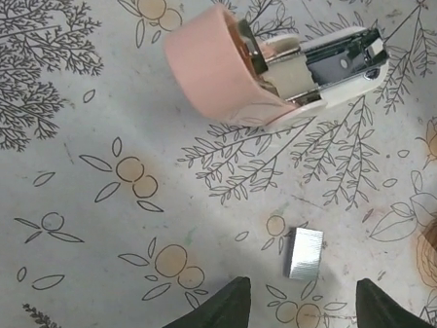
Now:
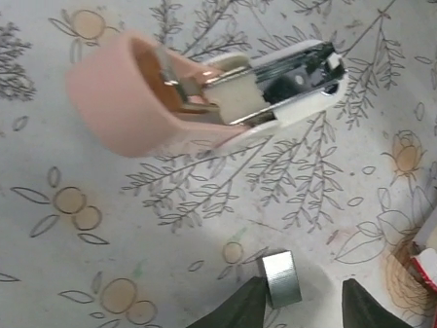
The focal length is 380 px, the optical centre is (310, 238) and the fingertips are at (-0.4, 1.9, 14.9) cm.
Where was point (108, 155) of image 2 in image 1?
[167, 128]
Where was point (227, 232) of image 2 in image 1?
[271, 205]
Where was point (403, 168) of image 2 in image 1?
[435, 153]
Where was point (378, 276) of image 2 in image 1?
[409, 255]
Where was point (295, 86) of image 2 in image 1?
[340, 69]
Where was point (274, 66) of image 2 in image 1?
[322, 50]
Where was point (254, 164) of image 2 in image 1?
[298, 142]
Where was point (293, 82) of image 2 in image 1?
[338, 65]
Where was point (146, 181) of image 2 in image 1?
[199, 154]
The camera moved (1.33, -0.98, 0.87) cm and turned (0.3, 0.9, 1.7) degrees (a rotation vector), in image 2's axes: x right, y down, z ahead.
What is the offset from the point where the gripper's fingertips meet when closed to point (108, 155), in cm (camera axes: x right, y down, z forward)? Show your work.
Match in image 1: (167, 128)
Lens distortion: small
Corrected for the turn = (167, 128) rotated by (-0.3, -0.9, -1.7) degrees = (157, 134)
Disparity in x = 157 - 108 = 49 px
Pixels from centre = 157 - 310 = -153 px
Depth = (focal length · move right - pixels from centre · move ahead) / disparity = (380 · 1.33 - (-153) · 0.87) / 49 = (505.4 - (-133.11)) / 49 = 638.51 / 49 = 13.0 cm
Right of the camera = (x - centre x) · depth / focal length = (108 - 310) · 13.0 / 380 = -6.9 cm
Down from the camera = (y - centre y) · depth / focal length = (155 - 238) · 13.0 / 380 = -2.8 cm
From the fingertips = (right, down, depth) - fingertips = (-6.9, -2.8, 13.0) - (-0.4, 1.9, 14.9) = (-6.5, -4.7, -1.9) cm
If I closed now, would that point be between the fingertips? no
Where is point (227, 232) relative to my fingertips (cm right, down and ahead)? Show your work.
Match in image 1: (271, 205)
Lens distortion: small
Corrected for the turn = (271, 205) rotated by (-0.3, -0.9, -1.7) degrees = (264, 208)
Disparity in x = 264 - 227 = 37 px
Pixels from centre = 264 - 310 = -46 px
Depth = (focal length · move right - pixels from centre · move ahead) / disparity = (380 · 1.33 - (-46) · 0.87) / 37 = (505.4 - (-40.02)) / 37 = 545.42 / 37 = 14.7 cm
Right of the camera = (x - centre x) · depth / focal length = (227 - 310) · 14.7 / 380 = -3.2 cm
Down from the camera = (y - centre y) · depth / focal length = (232 - 238) · 14.7 / 380 = -0.2 cm
From the fingertips = (right, down, depth) - fingertips = (-3.2, -0.2, 14.7) - (-0.4, 1.9, 14.9) = (-2.8, -2.1, -0.2) cm
If I closed now, would that point be between the fingertips? maybe
